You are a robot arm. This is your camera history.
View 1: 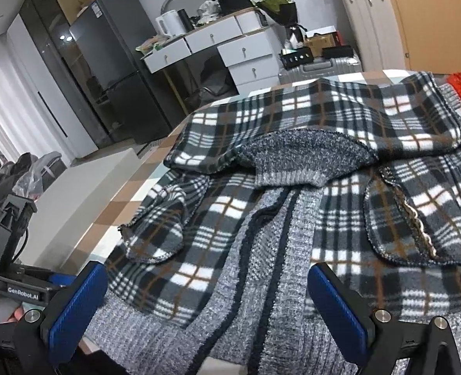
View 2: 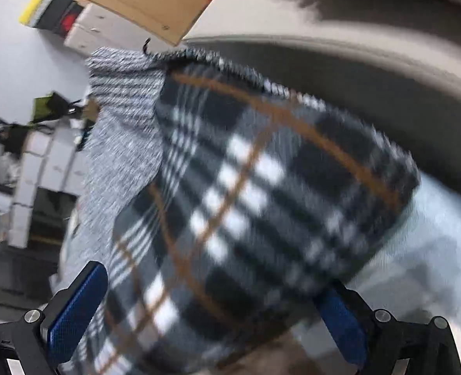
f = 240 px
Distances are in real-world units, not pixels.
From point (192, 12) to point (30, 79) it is 133.1 cm.
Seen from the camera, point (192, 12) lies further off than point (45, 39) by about 45.6 cm.
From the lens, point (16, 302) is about 150.8 cm away.
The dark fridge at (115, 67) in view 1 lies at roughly 169.9 cm from the camera.
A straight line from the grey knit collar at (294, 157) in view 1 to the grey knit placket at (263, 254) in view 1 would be 12.2 cm long.
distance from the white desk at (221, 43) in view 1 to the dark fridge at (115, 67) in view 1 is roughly 96.4 cm
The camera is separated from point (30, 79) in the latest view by 115.5 cm.
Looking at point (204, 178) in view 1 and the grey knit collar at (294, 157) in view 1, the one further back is point (204, 178) in view 1.
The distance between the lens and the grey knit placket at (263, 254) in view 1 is 21.8 cm.
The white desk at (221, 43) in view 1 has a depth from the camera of 138.8 cm.
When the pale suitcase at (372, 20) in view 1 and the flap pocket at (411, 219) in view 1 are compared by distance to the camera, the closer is the flap pocket.
